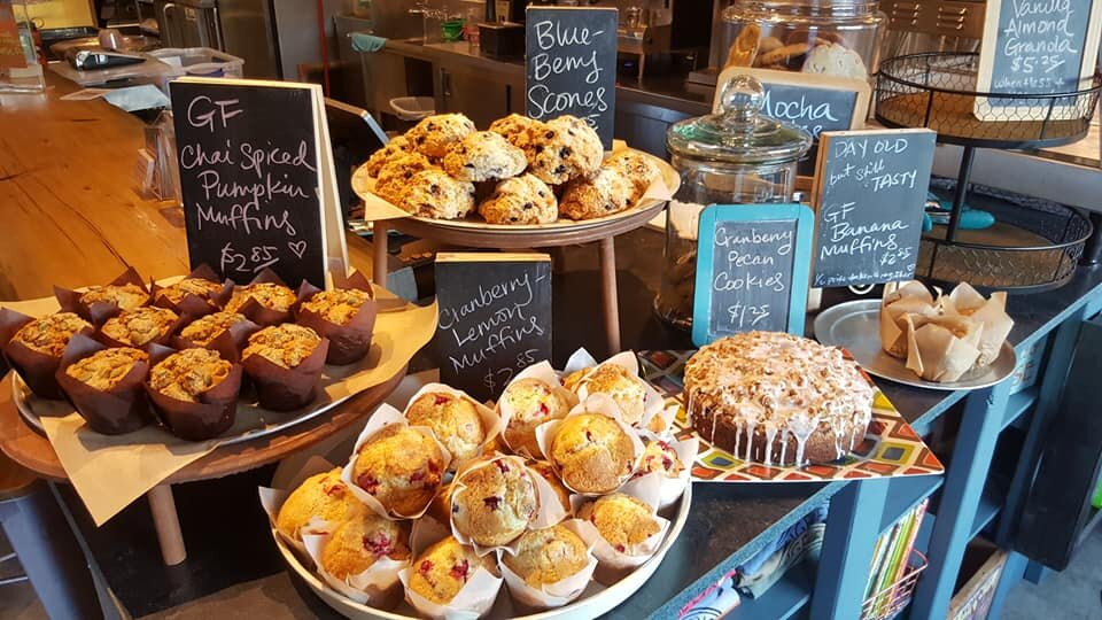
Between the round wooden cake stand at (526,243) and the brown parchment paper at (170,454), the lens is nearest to the brown parchment paper.
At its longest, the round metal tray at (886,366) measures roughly 22.4 centimetres.
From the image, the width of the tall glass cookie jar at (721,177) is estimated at 15.6 centimetres.
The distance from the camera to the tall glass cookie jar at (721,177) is 137.4 centimetres.
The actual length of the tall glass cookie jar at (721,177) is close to 28.6 centimetres.
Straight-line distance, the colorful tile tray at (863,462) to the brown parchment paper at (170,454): 64.0 centimetres.
